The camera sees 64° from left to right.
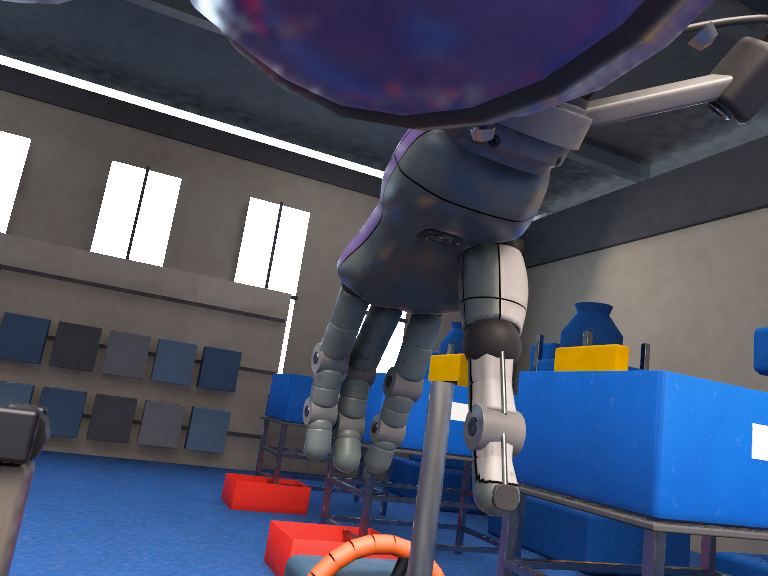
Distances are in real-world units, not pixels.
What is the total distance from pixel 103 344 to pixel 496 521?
626.4cm

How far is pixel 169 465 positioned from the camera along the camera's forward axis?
30.507 feet

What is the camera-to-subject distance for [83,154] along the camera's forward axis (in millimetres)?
10103

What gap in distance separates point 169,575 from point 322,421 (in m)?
4.283

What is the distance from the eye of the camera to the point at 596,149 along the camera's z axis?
10188mm

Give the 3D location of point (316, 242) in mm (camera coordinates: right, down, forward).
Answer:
(-1256, -847, 11526)

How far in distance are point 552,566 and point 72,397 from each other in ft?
25.790

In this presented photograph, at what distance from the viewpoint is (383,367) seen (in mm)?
11583

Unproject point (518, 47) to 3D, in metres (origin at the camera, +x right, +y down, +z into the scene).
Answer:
(0.019, -0.034, 0.086)

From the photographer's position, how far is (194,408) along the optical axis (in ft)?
31.348

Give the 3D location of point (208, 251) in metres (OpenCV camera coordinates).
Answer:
(-3.035, -0.631, 10.710)

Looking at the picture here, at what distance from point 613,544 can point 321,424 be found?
6485 mm

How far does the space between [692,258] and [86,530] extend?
8.535 metres

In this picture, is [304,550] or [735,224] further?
[735,224]

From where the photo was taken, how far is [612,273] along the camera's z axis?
10.719 metres

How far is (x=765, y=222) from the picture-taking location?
8275 mm

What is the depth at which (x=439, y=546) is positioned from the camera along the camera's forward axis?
15.904 ft

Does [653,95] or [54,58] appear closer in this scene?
[653,95]

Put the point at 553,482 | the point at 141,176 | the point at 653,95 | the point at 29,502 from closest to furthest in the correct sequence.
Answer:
1. the point at 653,95
2. the point at 553,482
3. the point at 29,502
4. the point at 141,176

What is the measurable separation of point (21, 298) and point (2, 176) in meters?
1.960

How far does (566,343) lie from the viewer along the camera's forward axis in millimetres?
7172

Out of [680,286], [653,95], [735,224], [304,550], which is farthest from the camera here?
[680,286]

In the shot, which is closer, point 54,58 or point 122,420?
point 122,420
